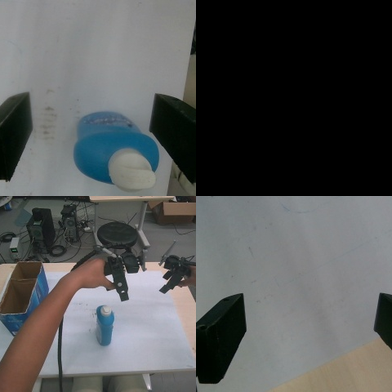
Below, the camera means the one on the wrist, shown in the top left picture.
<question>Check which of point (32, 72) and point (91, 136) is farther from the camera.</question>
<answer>point (32, 72)</answer>
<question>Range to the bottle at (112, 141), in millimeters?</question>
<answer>around 166 millimeters</answer>
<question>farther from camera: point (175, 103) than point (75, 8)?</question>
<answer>no</answer>
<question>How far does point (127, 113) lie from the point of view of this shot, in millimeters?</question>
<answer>around 334 millimeters</answer>
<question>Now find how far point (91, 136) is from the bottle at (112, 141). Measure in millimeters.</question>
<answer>around 24 millimeters</answer>
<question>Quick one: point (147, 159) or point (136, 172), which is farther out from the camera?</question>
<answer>point (147, 159)</answer>
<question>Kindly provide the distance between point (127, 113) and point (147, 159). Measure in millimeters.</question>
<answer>around 175 millimeters</answer>
